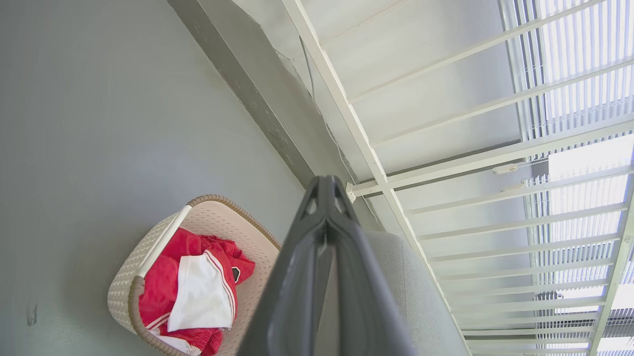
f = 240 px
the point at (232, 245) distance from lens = 49 centimetres
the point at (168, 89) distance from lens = 52 centimetres
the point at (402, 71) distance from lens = 91 centimetres
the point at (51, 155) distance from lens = 33 centimetres
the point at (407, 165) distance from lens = 112 centimetres
